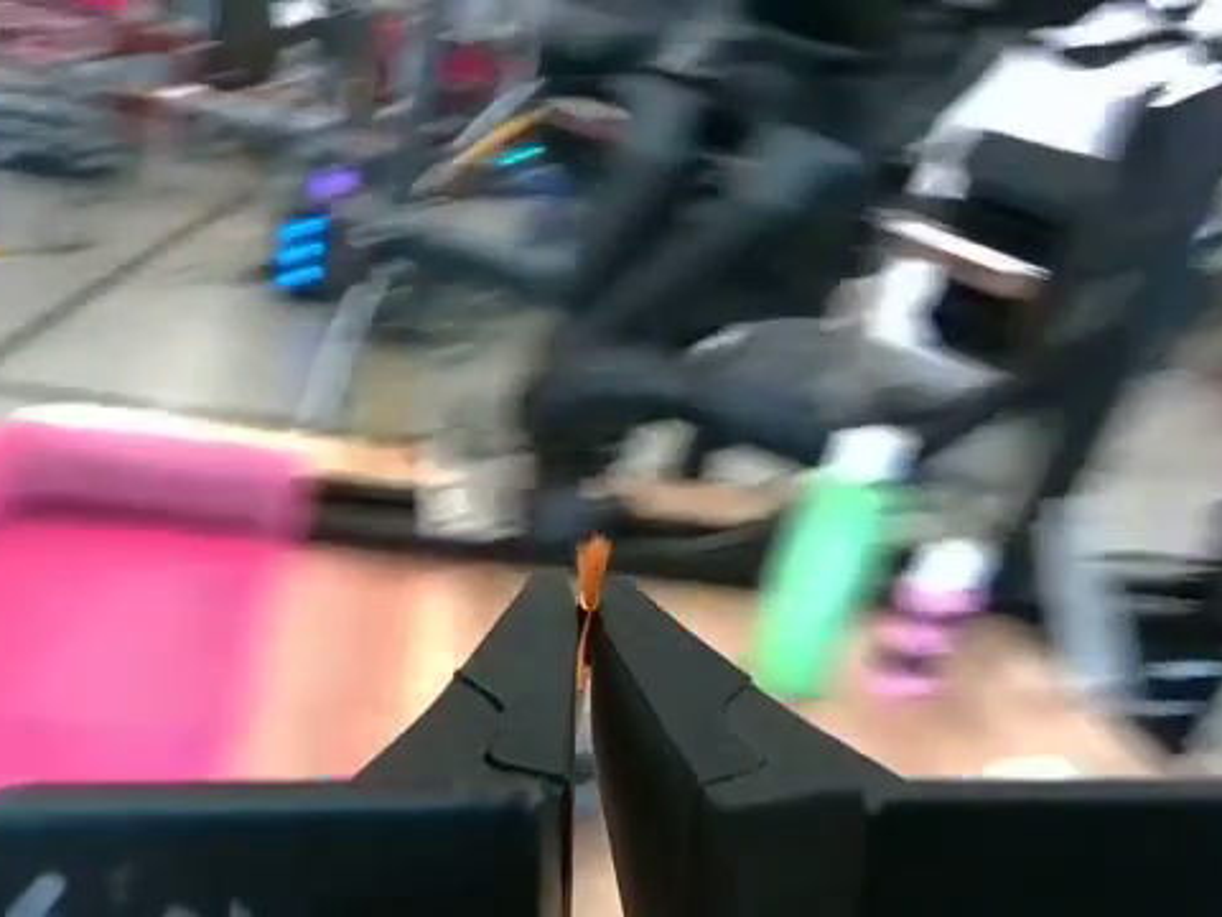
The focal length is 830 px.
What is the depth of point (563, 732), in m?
0.066
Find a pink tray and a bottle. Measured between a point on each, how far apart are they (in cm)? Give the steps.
Pink tray: pixel (49, 589), depth ≈ 45.9 cm
Bottle: pixel (943, 584), depth ≈ 49.0 cm
Offset in the image plane ≈ 51.7 cm
Depth offset = 49.0 − 45.9 = 3.1 cm
Total distance = √(offset in the image plane² + depth offset²) = √(51.7² + 3.1²) = 51.8 cm
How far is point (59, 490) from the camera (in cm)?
51.8
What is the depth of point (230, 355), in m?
3.230
